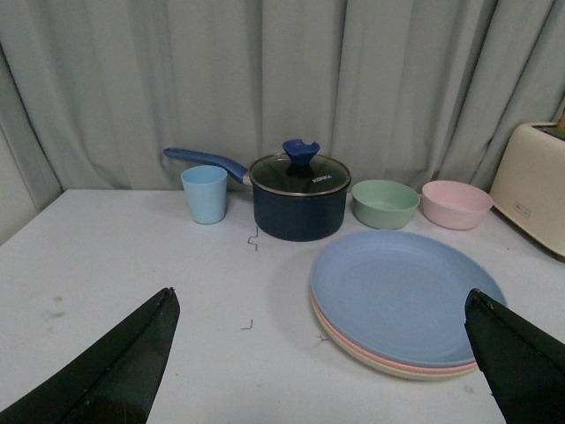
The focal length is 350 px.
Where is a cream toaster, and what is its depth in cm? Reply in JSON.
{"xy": [528, 185], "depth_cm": 58.8}
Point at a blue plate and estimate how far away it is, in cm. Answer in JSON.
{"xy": [391, 289], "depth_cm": 46.2}
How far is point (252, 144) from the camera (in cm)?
64.0
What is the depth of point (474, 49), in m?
0.565
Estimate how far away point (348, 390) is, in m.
0.345
